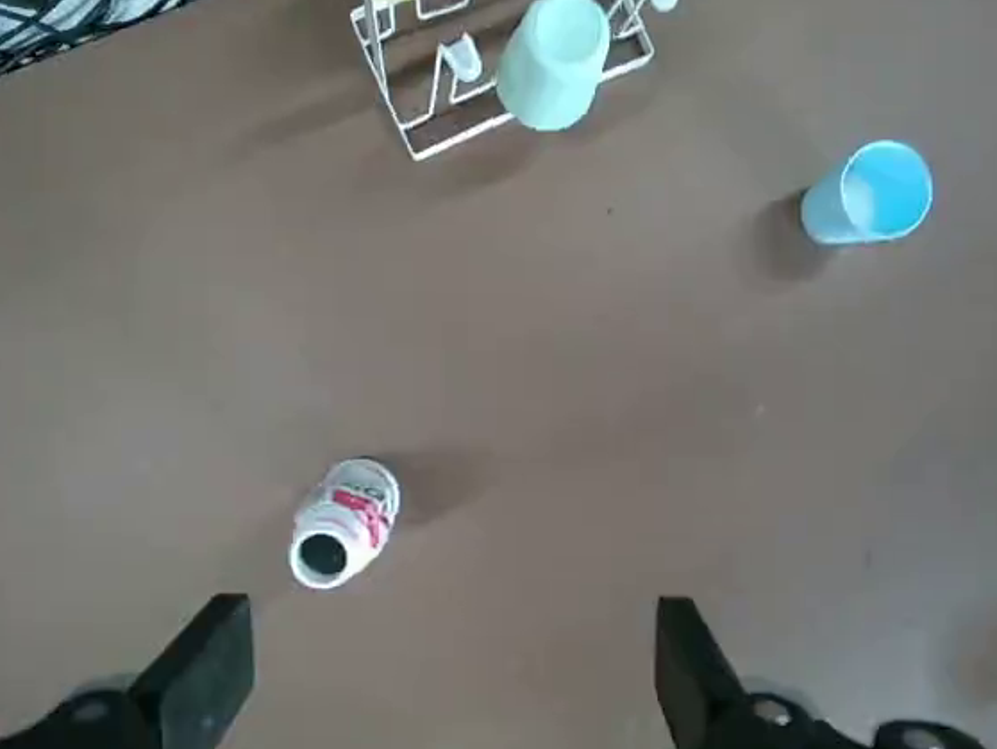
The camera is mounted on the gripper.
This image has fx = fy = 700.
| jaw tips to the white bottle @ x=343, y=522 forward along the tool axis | 0.252 metres |
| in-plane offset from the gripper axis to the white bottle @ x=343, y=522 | left by 0.088 metres and down by 0.067 metres |
